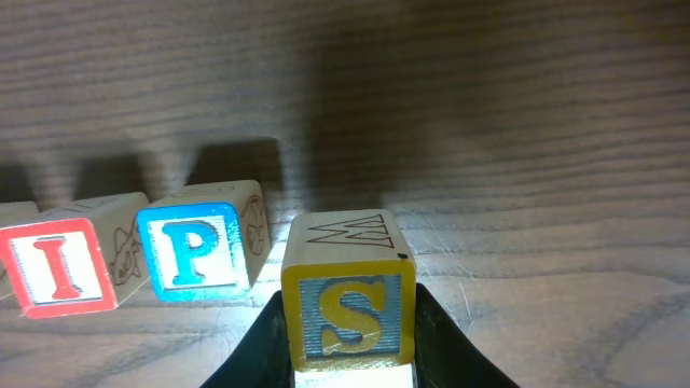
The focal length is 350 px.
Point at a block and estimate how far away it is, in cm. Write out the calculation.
Location: (348, 280)
Opposite edges: (283, 294), (414, 285)
Span in pixels = sqrt((414 - 283)**2 + (294 - 285)**2) = 131 px
Actual span ~ 3.0 cm
Depth = focal length * actual span / span in pixels = 350 * 3.0 / 131 = 8.0 cm
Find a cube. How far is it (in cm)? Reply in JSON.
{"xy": [205, 225], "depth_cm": 9.9}
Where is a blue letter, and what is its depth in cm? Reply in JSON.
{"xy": [178, 230], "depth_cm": 9.9}
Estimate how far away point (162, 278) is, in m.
0.104
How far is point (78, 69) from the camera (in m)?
0.119
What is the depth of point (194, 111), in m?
0.121
